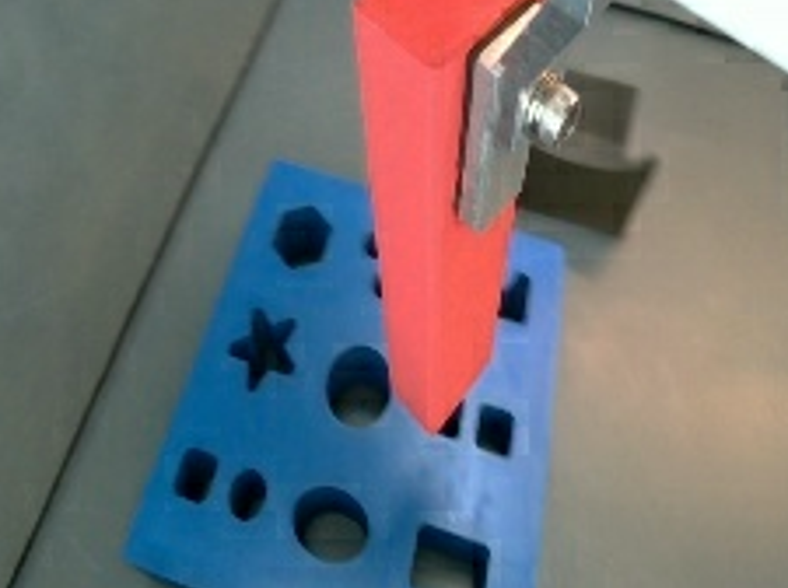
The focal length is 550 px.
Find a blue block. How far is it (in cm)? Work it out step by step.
Position in the image: (288, 442)
Endpoints: (202, 353), (545, 485)
Apparent span = sqrt((545 - 202)^2 + (485 - 353)^2) = 368 px
Real span ≈ 22.4 cm
Depth = focal length * real span / apparent span = 550 * 22.4 / 368 = 33.5 cm
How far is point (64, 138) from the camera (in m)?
0.380
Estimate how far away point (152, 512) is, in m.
0.314
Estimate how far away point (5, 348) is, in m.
0.344
